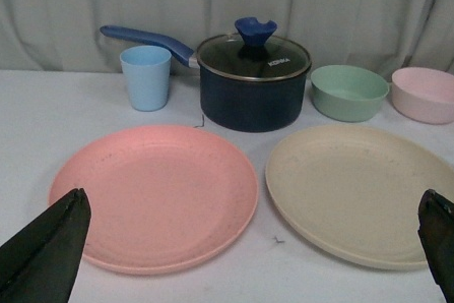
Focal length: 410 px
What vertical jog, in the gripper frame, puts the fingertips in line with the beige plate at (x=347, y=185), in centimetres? 25.1cm down
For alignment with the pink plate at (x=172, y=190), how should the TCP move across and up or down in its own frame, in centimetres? 5.1cm left; 24.8cm down
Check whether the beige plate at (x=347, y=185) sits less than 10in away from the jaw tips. no
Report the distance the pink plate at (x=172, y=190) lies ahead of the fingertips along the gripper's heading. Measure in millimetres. 281mm
